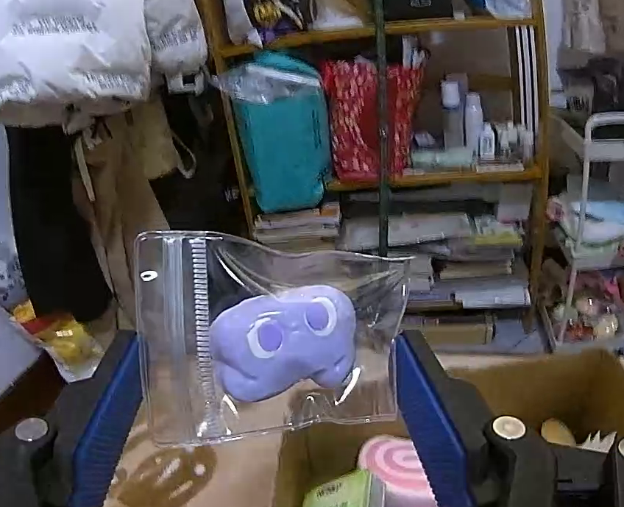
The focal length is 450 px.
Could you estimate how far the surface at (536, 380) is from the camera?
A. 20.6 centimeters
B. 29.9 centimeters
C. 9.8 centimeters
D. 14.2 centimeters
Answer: B
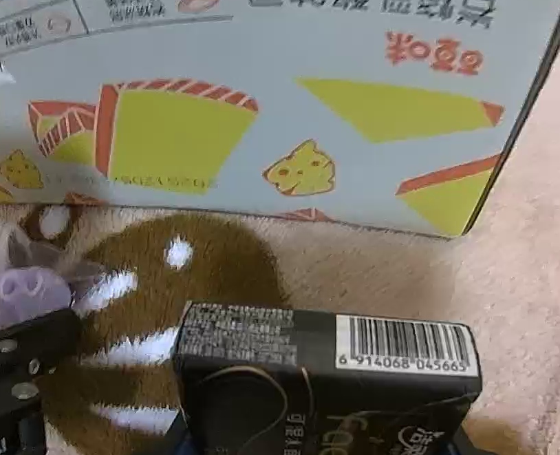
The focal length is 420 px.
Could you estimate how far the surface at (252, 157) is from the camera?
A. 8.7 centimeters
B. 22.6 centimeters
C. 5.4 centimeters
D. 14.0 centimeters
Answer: D
